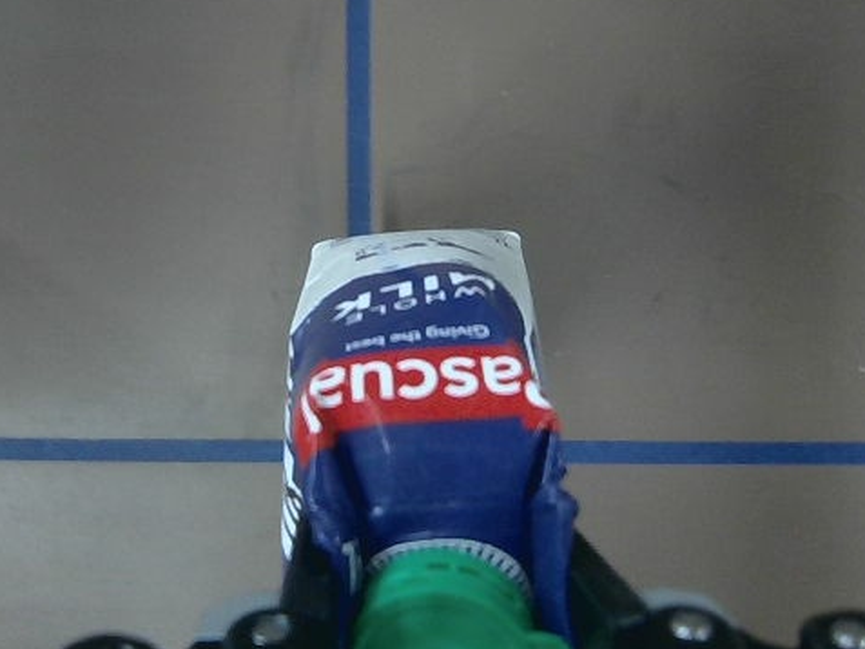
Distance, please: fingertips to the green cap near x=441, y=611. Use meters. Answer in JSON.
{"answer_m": 0.034}
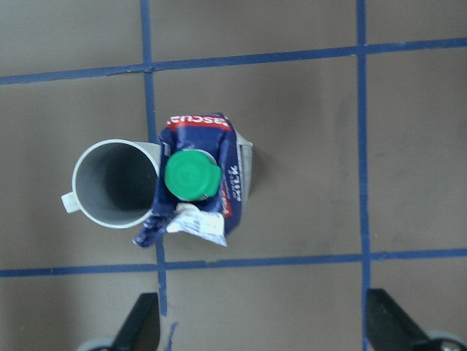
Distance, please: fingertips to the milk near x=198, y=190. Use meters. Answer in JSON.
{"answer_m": 0.073}
